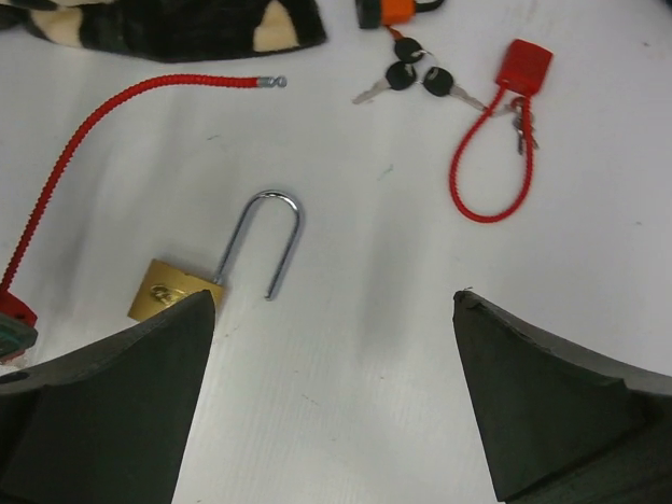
**How far into the scene is the surface at (598, 305), counting from the camera?
Options: 47.7 centimetres | 30.9 centimetres | 73.7 centimetres | 113.7 centimetres**
30.9 centimetres

**Which sits further from the lens, the surface at (127, 462) or the surface at (463, 87)?
Options: the surface at (127, 462) | the surface at (463, 87)**
the surface at (463, 87)

**The surface at (127, 462) and the surface at (277, 195): distance?
Options: 5.5 centimetres | 14.9 centimetres | 24.6 centimetres | 9.0 centimetres**
24.6 centimetres

**distance from camera to the surface at (277, 195)?
Options: 153.3 centimetres | 69.8 centimetres | 31.8 centimetres | 14.5 centimetres**
31.8 centimetres

**Quick one: depth of the surface at (268, 470)?
Options: 29.8 centimetres | 6.2 centimetres | 2.8 centimetres | 13.5 centimetres**
29.8 centimetres

**At what distance from the camera does the surface at (223, 391) appear?
Options: 15.7 centimetres | 8.1 centimetres | 58.8 centimetres | 30.4 centimetres**
30.4 centimetres

**The surface at (32, 243): more than 20 centimetres from the lens or not?
Options: Yes | No**
Yes

